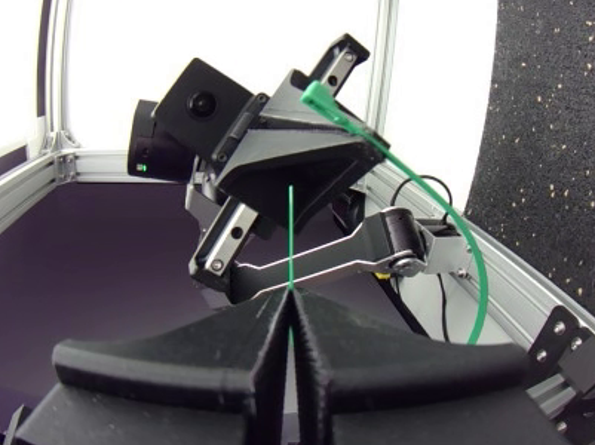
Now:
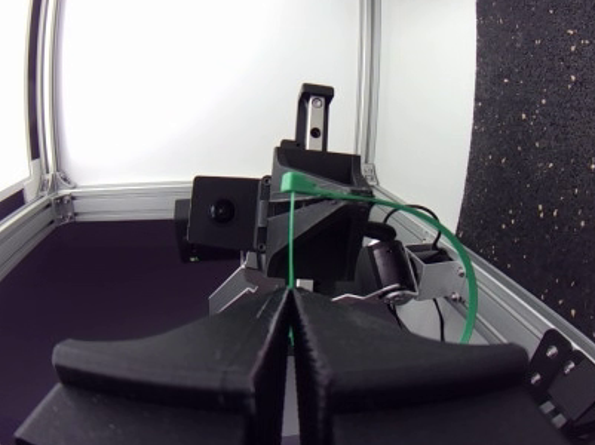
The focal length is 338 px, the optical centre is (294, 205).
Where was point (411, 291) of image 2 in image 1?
[421, 260]
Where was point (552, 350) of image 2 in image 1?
[560, 326]
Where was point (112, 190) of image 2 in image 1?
[117, 151]
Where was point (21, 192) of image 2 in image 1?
[23, 148]
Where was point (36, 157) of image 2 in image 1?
[41, 114]
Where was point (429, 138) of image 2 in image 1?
[442, 118]
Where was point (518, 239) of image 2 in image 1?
[528, 217]
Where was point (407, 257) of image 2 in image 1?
[417, 228]
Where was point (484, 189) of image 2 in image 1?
[496, 167]
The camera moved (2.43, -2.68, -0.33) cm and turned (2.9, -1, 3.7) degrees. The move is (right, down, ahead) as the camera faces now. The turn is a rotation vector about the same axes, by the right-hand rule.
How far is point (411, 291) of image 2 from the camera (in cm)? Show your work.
Same point in image 1: (421, 260)
Lens distortion: too large to triangulate
Estimated depth: about 40.0 cm
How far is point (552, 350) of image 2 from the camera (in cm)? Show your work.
Same point in image 1: (560, 326)
Lens distortion: too large to triangulate
Estimated depth: about 23.8 cm
